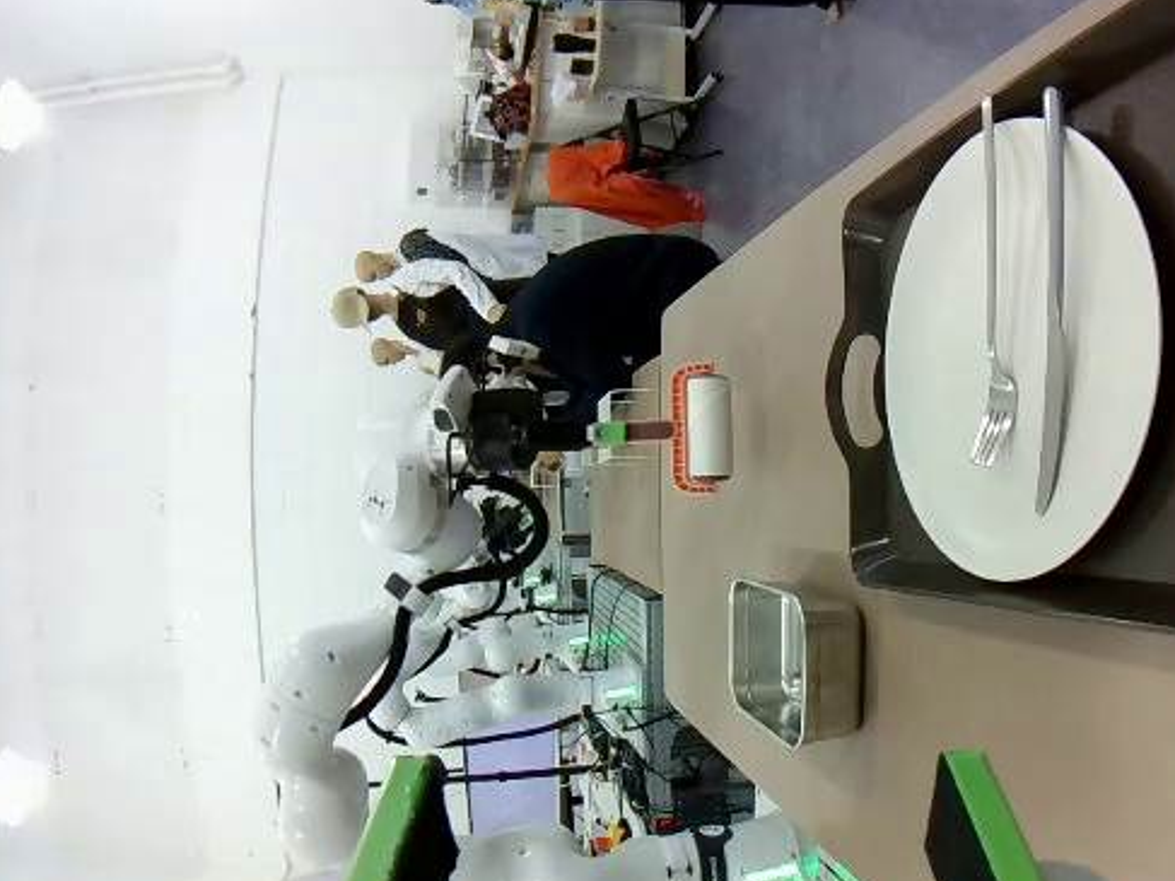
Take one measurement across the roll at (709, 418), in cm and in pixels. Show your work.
Actual span ≈ 10.5 cm
Opposite edges: (709, 375), (709, 479)
Span in pixels = 479 - 375 = 104 px
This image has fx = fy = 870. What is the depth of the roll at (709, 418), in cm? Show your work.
Distance = focal length * actual span / span in pixels = 870 * 10.5 / 104 = 87.8 cm
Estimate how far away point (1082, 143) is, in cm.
37.8
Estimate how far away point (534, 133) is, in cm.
400.4
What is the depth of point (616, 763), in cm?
248.1
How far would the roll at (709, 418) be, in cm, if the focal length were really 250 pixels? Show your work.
Distance = focal length * actual span / span in pixels = 250 * 10.5 / 104 = 25.2 cm
